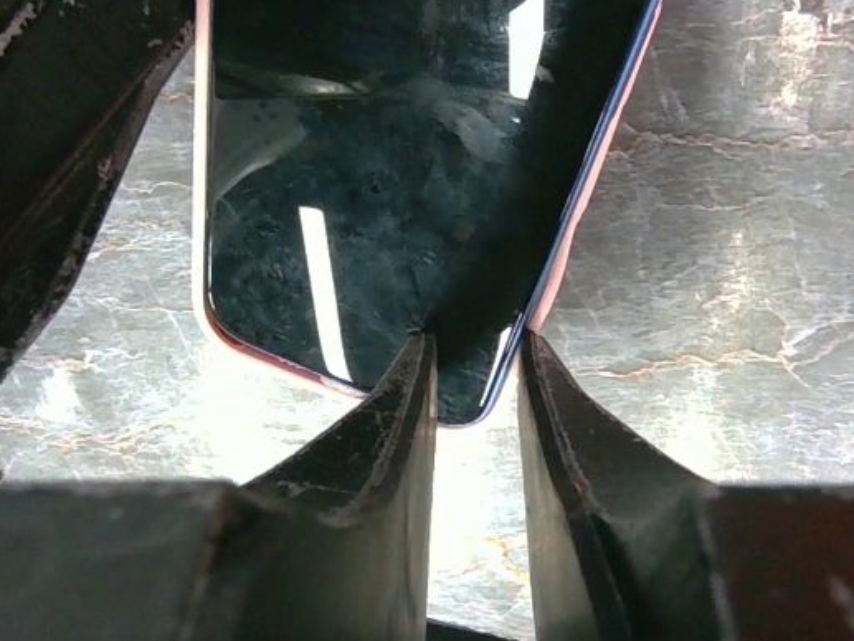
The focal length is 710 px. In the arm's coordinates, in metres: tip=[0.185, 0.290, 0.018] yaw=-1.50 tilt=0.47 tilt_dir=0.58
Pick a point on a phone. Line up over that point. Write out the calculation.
Phone: at (370, 121)
Where the gripper would land: (477, 353)
Offset right in the picture ≈ -0.019 m
Offset up in the picture ≈ 0.048 m
Picture right, in the arm's axes = (cos(yaw), sin(yaw)) = (cos(-1.50), sin(-1.50)) = (0.071, -0.997)
Picture up, in the arm's axes = (-sin(yaw), cos(yaw)) = (0.997, 0.071)
Move = offset right · picture right + offset up · picture up = -0.019 · (0.071, -0.997) + 0.048 · (0.997, 0.071) = (0.047, 0.022) m
Goal = tip + move = (0.185, 0.290) + (0.047, 0.022) = (0.232, 0.312) m
Length of the move = √(0.047² + 0.022²) = 0.052 m
Lined up already (within 0.02 m)? 0.052 ≥ 0.02, so no
